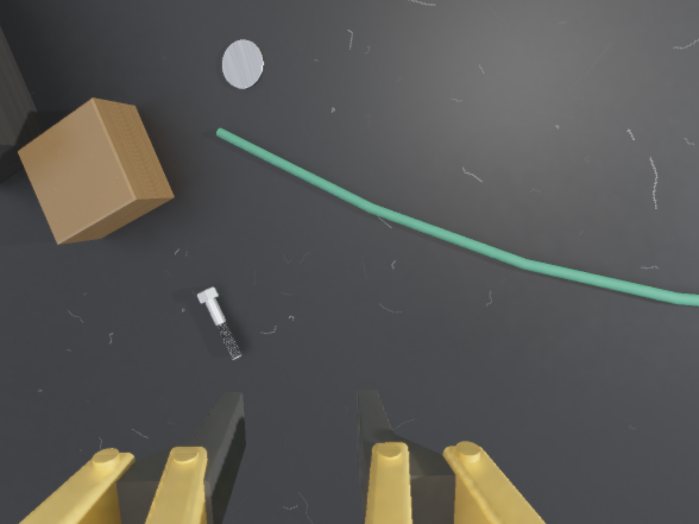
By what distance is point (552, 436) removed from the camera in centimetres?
22.0

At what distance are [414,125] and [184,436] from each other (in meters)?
0.216

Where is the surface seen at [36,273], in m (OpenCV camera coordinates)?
(-0.195, 0.007, 0.305)

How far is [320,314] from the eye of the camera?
0.247 m

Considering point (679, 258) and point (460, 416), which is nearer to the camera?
point (679, 258)

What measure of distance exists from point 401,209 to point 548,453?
0.127 meters

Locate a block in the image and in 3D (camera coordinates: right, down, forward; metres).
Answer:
(95,171), at (-0.125, -0.044, 0.240)

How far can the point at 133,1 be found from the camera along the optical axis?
0.830 feet

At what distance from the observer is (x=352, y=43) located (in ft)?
0.723

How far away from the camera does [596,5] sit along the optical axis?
7.42 inches

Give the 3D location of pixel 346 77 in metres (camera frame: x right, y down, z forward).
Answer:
(-0.001, -0.084, 0.224)

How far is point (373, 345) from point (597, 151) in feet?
0.423

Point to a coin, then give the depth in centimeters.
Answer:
(243,64), 23.7 centimeters

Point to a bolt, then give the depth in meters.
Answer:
[219, 320], 0.258 meters

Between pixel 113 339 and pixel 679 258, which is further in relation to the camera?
pixel 113 339

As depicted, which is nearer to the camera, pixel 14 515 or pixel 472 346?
pixel 472 346

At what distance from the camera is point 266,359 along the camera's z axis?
0.857 feet

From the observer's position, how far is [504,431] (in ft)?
0.743

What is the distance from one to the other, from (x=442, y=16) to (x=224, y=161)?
12.4 cm

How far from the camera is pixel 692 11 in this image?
0.179 m
